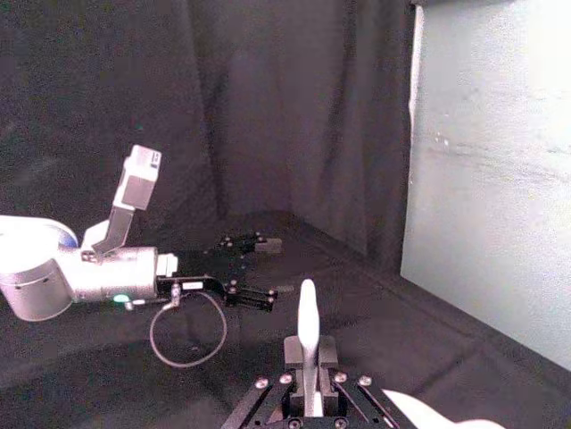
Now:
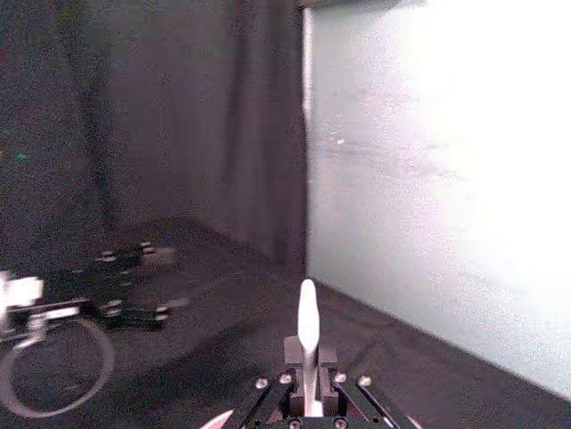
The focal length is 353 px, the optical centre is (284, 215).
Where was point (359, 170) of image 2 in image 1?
[465, 172]
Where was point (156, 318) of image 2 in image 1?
[268, 300]
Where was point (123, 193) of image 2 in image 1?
[234, 185]
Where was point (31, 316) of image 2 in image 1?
[172, 285]
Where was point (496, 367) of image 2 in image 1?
out of view
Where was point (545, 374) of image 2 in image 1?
out of view
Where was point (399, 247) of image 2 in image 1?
[505, 256]
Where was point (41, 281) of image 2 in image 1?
[177, 258]
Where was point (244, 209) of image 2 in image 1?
[341, 206]
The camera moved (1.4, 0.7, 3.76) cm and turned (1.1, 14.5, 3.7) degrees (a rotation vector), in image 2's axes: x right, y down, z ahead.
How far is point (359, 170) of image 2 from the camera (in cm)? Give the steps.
Match in image 1: (465, 172)
Lens distortion: small
Corrected for the turn = (465, 172) rotated by (-1.1, -14.5, -3.7) degrees = (360, 175)
Disparity in y = 175 − 170 = 5 px, too small to triangulate
Depth by eye ≈ 83.8 cm
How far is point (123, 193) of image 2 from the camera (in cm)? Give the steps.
Match in image 1: (234, 185)
Lens distortion: small
Corrected for the turn = (234, 185) rotated by (-1.1, -14.5, -3.7) degrees = (136, 196)
Disparity in x = 136 − 123 = 13 px
Pixels from centre = 136 − 284 = -148 px
Depth = (focal length × move right − pixels from centre × move ahead) ÷ disparity = (353 × 1.4 − (-148) × 3.76) ÷ 13 = (494.2 − (-556.48)) ÷ 13 = 1050.68 ÷ 13 = 80.8 cm
